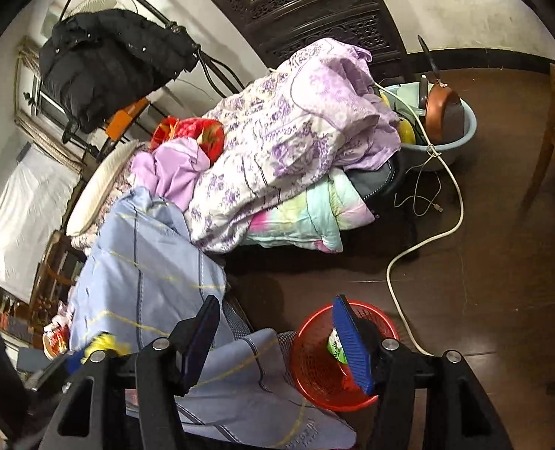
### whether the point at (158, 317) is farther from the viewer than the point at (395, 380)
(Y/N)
Y

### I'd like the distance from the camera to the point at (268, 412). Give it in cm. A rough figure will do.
~24 cm

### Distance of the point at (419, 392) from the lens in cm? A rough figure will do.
~34 cm

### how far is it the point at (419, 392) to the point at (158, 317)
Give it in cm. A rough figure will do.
~57 cm

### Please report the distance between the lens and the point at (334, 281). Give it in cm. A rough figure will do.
~61 cm

